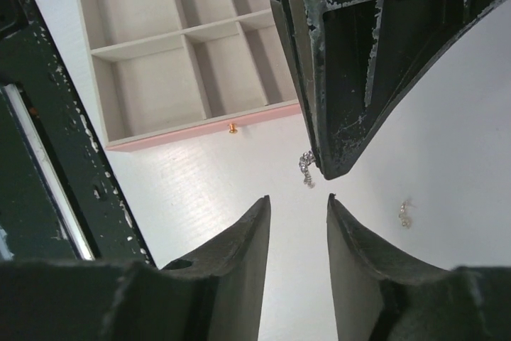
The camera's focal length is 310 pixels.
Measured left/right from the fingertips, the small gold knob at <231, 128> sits 5.9 cm left.
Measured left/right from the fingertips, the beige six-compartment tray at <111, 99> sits 17.2 cm left.
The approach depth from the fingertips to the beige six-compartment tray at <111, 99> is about 14.5 cm.
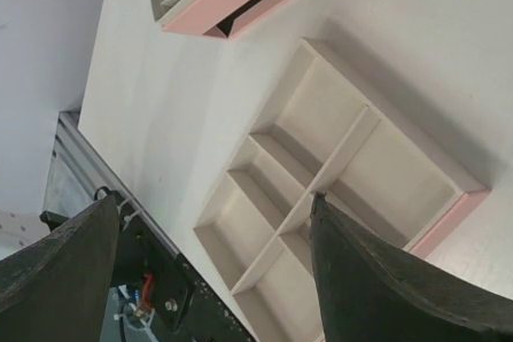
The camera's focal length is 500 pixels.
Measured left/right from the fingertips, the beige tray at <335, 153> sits 8.5 cm right.
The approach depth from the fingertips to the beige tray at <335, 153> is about 13.9 cm.
